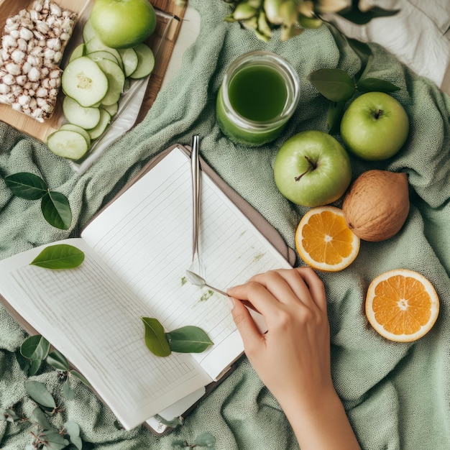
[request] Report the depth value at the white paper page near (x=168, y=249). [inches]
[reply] 27.5 inches.
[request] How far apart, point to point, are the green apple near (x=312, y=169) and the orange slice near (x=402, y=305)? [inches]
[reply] Roughly 6.1 inches.
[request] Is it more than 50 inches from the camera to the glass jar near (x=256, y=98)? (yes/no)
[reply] no
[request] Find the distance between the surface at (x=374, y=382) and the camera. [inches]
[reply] I'd say 26.8 inches.
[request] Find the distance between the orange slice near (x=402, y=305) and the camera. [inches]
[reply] Around 26.1 inches.
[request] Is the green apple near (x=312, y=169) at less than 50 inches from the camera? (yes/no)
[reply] yes
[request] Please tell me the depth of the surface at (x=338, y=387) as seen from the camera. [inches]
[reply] About 27.1 inches.
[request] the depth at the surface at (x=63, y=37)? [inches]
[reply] I'd say 28.0 inches.
